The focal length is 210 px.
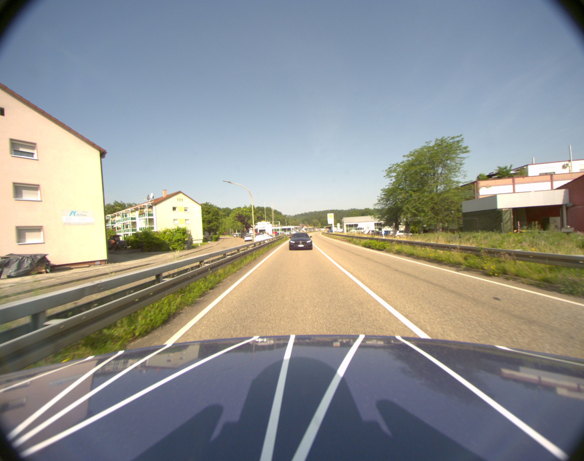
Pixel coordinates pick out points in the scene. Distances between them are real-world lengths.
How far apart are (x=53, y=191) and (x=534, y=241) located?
32576 mm

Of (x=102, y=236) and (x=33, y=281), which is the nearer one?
(x=33, y=281)

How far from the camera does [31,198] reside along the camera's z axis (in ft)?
42.2

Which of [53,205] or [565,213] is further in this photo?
[565,213]

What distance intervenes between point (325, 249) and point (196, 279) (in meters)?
13.9

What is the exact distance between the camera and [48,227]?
520 inches

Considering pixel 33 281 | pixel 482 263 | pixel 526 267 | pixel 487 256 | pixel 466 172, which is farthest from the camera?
pixel 466 172

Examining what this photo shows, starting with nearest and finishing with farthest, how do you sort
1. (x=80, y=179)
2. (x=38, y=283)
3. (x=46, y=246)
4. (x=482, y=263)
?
(x=482, y=263)
(x=38, y=283)
(x=46, y=246)
(x=80, y=179)

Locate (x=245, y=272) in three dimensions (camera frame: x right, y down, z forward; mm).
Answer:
(-1977, 1669, 8556)

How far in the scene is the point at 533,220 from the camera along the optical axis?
24460 millimetres

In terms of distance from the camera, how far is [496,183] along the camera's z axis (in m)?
35.6

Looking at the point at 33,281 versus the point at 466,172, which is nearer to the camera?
the point at 33,281

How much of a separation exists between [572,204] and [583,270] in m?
26.7

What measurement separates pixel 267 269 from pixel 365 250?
10165mm

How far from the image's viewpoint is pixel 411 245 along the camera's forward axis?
1163 centimetres

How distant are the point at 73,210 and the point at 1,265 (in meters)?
4.65

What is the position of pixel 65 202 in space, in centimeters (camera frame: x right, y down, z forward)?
(-1535, -204, 1382)

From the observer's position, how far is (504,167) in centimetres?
3792

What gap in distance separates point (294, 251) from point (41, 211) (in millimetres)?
16633

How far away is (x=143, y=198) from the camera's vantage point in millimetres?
48976

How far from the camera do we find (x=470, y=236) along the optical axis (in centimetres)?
2189

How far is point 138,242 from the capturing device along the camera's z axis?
29.6 meters

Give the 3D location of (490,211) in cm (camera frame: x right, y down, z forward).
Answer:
(2211, -232, 2293)
